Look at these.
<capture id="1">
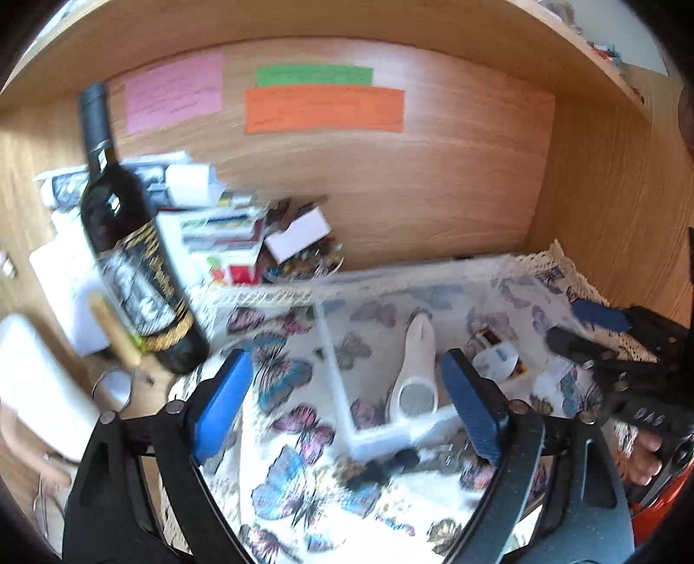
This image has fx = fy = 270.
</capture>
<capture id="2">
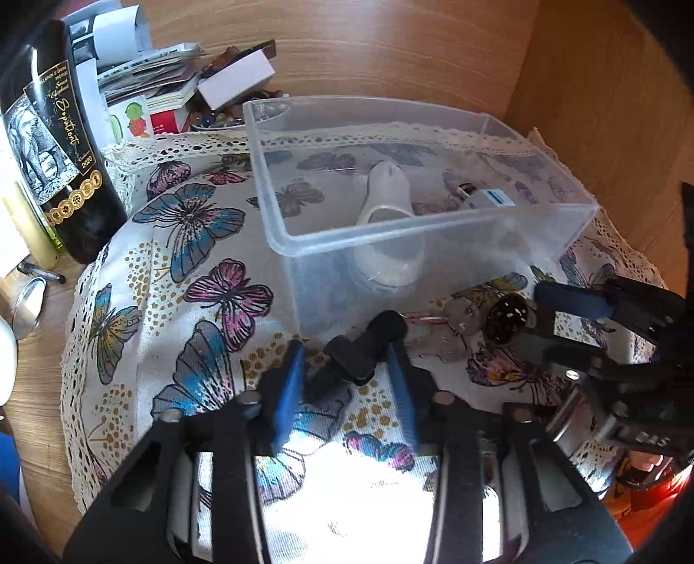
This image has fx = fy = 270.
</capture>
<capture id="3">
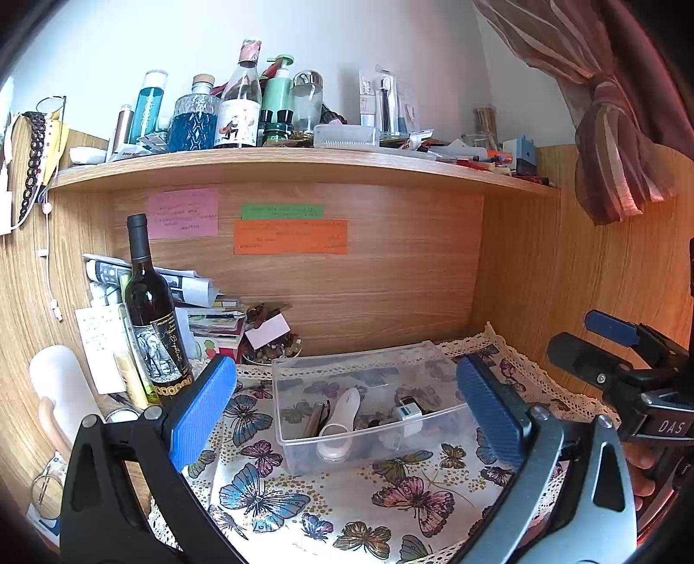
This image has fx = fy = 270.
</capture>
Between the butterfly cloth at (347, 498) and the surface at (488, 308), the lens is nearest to the butterfly cloth at (347, 498).
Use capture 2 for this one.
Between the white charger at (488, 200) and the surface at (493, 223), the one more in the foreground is the surface at (493, 223).
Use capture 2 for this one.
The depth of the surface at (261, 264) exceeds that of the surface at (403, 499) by 6.6 cm.
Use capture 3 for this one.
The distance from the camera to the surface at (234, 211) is 42.8 cm.
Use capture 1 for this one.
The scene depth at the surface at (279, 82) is 25.3 cm.
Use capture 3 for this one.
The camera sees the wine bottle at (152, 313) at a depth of 26.0 cm.
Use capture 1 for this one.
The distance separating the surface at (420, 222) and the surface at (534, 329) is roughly 24.0 cm.
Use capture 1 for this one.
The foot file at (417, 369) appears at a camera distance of 21.6 cm.
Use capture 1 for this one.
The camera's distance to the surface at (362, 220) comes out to 39.1 cm.
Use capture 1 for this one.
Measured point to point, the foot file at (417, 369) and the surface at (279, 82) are 35.1 cm apart.
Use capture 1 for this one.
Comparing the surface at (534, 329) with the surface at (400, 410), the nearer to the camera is the surface at (400, 410).
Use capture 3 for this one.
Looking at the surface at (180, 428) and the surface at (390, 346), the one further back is the surface at (390, 346).
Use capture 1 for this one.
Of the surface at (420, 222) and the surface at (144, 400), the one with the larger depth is the surface at (420, 222).
